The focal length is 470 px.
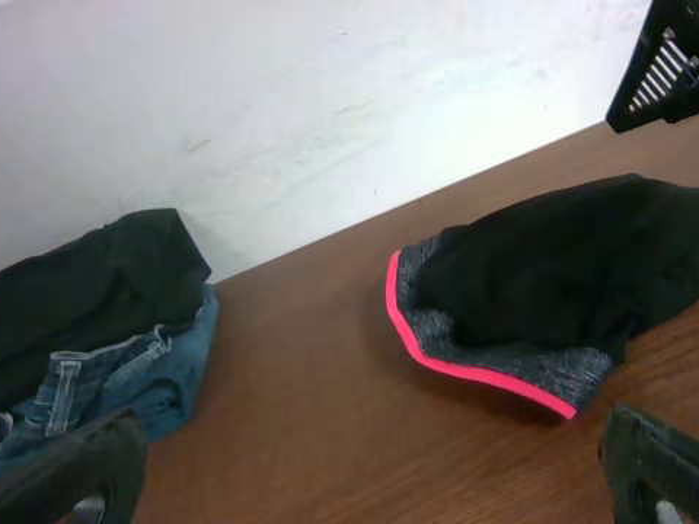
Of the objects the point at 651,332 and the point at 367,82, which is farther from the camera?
the point at 367,82

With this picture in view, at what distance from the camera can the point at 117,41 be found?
0.503 m

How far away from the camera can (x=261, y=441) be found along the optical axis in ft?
1.171

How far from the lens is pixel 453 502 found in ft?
0.863

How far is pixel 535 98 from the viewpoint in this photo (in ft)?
2.049

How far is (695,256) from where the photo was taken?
1.039 feet

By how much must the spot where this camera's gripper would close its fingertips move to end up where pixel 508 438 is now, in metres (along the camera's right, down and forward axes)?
(0.093, 0.075, 0.189)

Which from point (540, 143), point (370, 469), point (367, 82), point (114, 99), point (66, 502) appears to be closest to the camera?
point (66, 502)

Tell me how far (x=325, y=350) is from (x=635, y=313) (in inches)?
9.81

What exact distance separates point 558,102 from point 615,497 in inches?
25.72

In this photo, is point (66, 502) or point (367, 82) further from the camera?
point (367, 82)

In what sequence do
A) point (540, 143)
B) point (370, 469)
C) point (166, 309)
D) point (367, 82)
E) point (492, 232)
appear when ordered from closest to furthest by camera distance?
point (370, 469) < point (492, 232) < point (166, 309) < point (367, 82) < point (540, 143)

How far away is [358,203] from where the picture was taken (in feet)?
2.064

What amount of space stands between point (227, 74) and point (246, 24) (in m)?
0.058

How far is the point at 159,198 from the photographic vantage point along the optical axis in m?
0.575

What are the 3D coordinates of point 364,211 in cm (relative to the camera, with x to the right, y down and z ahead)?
(2.1, -6.7, 63.6)

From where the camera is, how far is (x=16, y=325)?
0.414 meters

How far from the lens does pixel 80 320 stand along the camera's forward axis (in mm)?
413

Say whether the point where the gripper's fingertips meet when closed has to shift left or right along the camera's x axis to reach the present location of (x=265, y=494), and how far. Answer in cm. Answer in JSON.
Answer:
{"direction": "left", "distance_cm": 6.0}

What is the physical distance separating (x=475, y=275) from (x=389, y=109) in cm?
31.2

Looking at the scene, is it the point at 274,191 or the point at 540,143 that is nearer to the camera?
the point at 274,191

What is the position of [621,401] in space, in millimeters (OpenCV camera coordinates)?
(166, 85, 278)

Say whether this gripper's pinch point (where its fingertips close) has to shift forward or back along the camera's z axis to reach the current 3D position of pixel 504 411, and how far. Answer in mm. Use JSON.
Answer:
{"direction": "forward", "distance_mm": 208}

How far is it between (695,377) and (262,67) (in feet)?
1.643

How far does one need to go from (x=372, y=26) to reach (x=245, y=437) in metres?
0.459

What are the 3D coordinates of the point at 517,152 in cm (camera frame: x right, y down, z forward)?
(23.6, -15.4, 65.0)

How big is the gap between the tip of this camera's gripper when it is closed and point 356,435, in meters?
0.251
